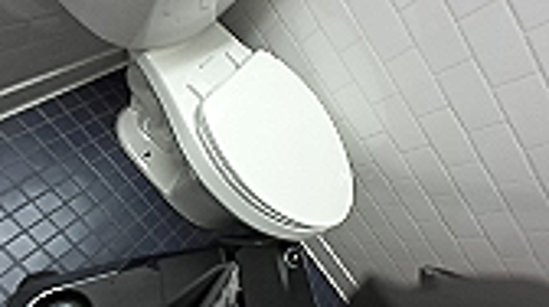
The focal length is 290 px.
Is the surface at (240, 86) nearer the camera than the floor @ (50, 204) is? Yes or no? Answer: Yes
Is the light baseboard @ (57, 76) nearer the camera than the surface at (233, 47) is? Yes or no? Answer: No
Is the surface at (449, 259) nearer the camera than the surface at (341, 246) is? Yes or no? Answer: Yes
